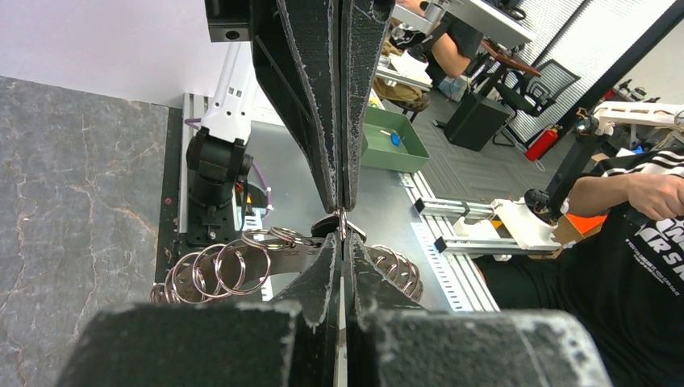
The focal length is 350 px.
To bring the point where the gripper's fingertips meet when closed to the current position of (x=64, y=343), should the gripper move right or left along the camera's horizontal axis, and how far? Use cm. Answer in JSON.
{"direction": "left", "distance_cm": 30.4}

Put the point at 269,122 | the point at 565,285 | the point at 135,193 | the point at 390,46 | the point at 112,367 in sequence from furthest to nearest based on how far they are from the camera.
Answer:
1. the point at 390,46
2. the point at 565,285
3. the point at 269,122
4. the point at 135,193
5. the point at 112,367

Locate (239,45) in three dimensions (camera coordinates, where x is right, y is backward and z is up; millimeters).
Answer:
(-134, -431, 185)

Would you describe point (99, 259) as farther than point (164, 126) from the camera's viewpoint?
No

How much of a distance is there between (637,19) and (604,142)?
3.710 meters

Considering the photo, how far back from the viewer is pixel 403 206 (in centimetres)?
81.1

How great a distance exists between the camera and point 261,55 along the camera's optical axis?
0.156 m

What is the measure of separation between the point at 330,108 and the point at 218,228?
1.529 ft

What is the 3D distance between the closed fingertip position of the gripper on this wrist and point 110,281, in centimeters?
42.1

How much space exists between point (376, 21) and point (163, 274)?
469 millimetres

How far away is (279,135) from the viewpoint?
80.0 centimetres

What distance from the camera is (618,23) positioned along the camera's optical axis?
11.170ft

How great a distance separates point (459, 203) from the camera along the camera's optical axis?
867 millimetres

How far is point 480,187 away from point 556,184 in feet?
6.790

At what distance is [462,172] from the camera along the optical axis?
113.07 inches

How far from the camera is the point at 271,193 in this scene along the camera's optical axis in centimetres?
66.2

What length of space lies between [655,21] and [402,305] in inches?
176.40

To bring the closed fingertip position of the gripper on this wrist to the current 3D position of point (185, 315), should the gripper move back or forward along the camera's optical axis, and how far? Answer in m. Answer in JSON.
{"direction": "back", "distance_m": 0.117}

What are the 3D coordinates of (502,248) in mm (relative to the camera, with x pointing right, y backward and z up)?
(369, -829, -130)

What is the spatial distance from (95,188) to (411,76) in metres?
1.161

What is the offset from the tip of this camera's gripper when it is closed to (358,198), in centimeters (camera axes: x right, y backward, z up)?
(2.5, -60.9, 0.9)

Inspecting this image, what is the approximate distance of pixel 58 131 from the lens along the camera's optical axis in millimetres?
554

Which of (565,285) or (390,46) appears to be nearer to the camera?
(565,285)

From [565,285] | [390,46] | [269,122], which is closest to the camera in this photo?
[269,122]

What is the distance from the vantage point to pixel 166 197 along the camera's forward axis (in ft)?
1.823

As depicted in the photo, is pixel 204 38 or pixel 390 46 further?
pixel 390 46

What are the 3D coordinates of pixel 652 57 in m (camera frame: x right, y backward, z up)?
(2.897, -3.283, 1.302)
